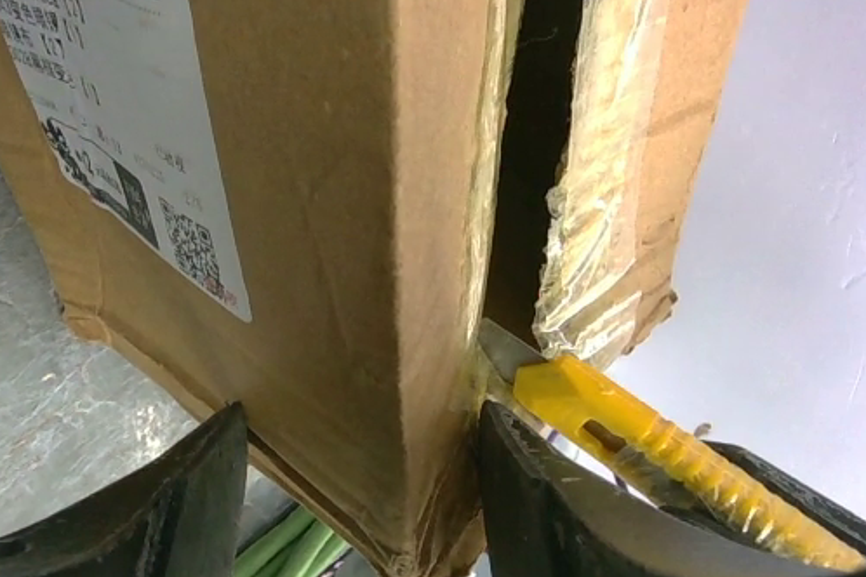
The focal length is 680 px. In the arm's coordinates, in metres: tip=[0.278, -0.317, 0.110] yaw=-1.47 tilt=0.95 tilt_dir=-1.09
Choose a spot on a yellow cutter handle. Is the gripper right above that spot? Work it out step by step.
Yellow cutter handle: pixel (562, 391)
Where the gripper would land: (89, 287)
Offset right in the picture ≈ 0.025 m
Offset up in the picture ≈ 0.009 m (measured parallel to the ground, though from here the point appears below the landing spot)
Picture right, in the arm's axes = (cos(yaw), sin(yaw)) = (cos(-1.47), sin(-1.47)) = (0.101, -0.995)
Picture up, in the arm's axes = (-sin(yaw), cos(yaw)) = (0.995, 0.101)
Move = offset right × picture right + offset up × picture up = 0.025 × (0.101, -0.995) + 0.009 × (0.995, 0.101) = (0.011, -0.024) m
Target = tip + move = (0.278, -0.317) + (0.011, -0.024) = (0.289, -0.341) m
Distance to move = √(0.011² + (-0.024)²) = 0.026 m
Lined up (within 0.02 m)? 0.026 ≥ 0.02, so no
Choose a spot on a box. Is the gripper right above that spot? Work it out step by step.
Box: pixel (239, 110)
Where the gripper would land: (89, 287)
Offset right in the picture ≈ -0.033 m (measured parallel to the ground, though from here the point appears right of the landing spot)
Offset up in the picture ≈ 0.074 m
Picture right, in the arm's axes = (cos(yaw), sin(yaw)) = (cos(-1.47), sin(-1.47)) = (0.101, -0.995)
Picture up, in the arm's axes = (-sin(yaw), cos(yaw)) = (0.995, 0.101)
Move = offset right × picture right + offset up × picture up = -0.033 × (0.101, -0.995) + 0.074 × (0.995, 0.101) = (0.070, 0.040) m
Target = tip + move = (0.278, -0.317) + (0.070, 0.040) = (0.348, -0.277) m
Distance to move = √(0.070² + 0.040²) = 0.081 m
Lined up (within 0.02 m)? 0.081 ≥ 0.02, so no
